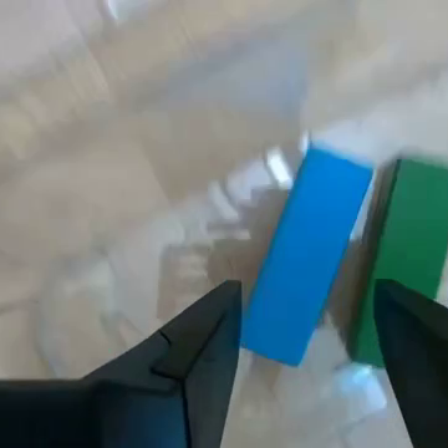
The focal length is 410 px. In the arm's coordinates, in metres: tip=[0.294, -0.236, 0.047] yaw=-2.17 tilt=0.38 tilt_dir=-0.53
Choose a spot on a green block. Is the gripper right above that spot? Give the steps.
Green block: at (410, 254)
Spot straight below the gripper: (304, 281)
Gap right in the image ≈ 0.036 m
Gap up in the image ≈ 0.009 m
Image right, in the arm's axes = (cos(yaw), sin(yaw)) = (cos(-2.17), sin(-2.17)) = (-0.564, -0.826)
Image up, in the arm's axes = (-sin(yaw), cos(yaw)) = (0.826, -0.564)
Move = gap right × image right + gap up × image up = 0.036 × (-0.564, -0.826) + 0.009 × (0.826, -0.564) = (-0.013, -0.035) m
New position = tip + move = (0.294, -0.236) + (-0.013, -0.035) = (0.281, -0.271) m
Length of the move = √((-0.013)² + (-0.035)²) = 0.037 m
Lined up (within 0.02 m)? 0.037 ≥ 0.02, so no
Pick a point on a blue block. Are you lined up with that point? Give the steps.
Blue block: at (308, 254)
Spot straight below the gripper: (304, 281)
Gap right in the image ≈ 0.001 m
Gap up in the image ≈ 0.009 m
Image right, in the arm's axes = (cos(yaw), sin(yaw)) = (cos(-2.17), sin(-2.17)) = (-0.564, -0.826)
Image up, in the arm's axes = (-sin(yaw), cos(yaw)) = (0.826, -0.564)
Move = gap right × image right + gap up × image up = 0.001 × (-0.564, -0.826) + 0.009 × (0.826, -0.564) = (0.007, -0.006) m
New position = tip + move = (0.294, -0.236) + (0.007, -0.006) = (0.301, -0.242) m
Length of the move = √(0.007² + (-0.006)²) = 0.009 m
Lined up (within 0.02 m)? 0.009 < 0.02, so yes
